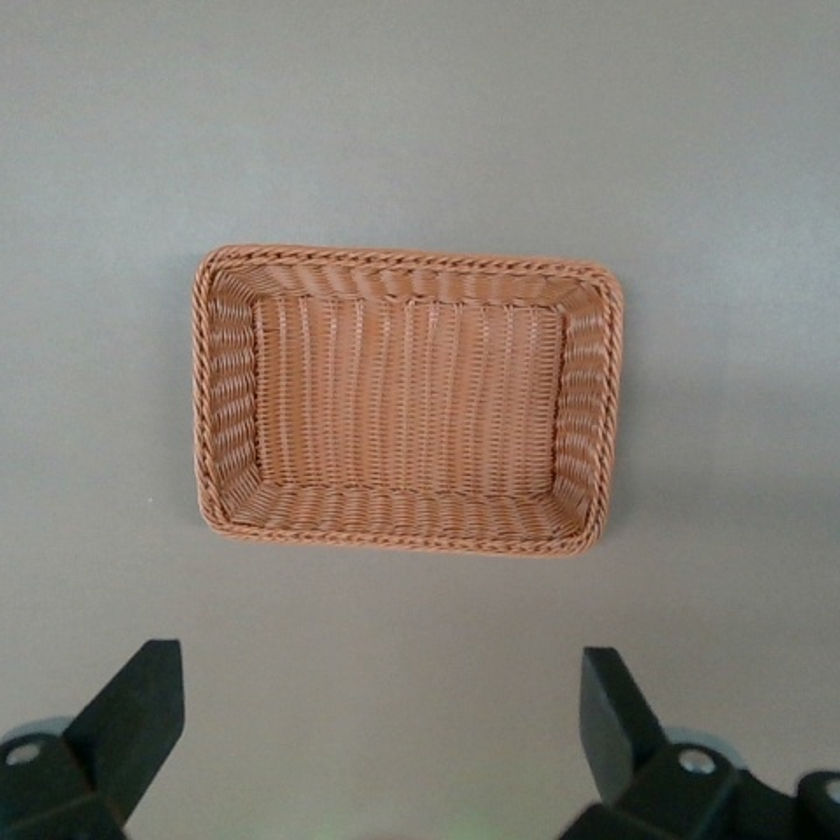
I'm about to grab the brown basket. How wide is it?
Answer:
roughly 9.5 in
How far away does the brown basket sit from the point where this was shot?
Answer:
roughly 24.2 in
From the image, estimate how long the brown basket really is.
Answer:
roughly 13.5 in
